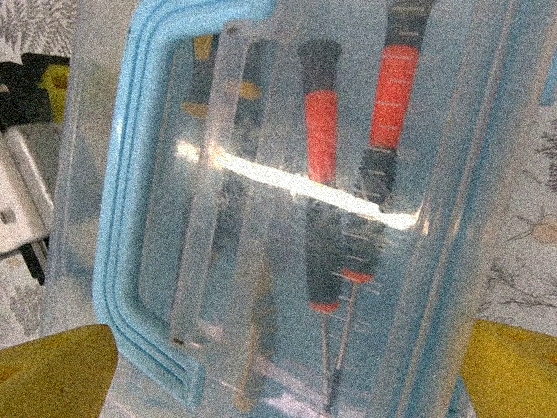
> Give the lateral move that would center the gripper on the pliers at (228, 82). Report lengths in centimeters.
1.9 cm to the left, more or less.
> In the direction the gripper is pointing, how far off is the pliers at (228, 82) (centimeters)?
Estimated 5.5 cm.
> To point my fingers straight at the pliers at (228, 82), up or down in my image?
It has to go up to point at the pliers at (228, 82).
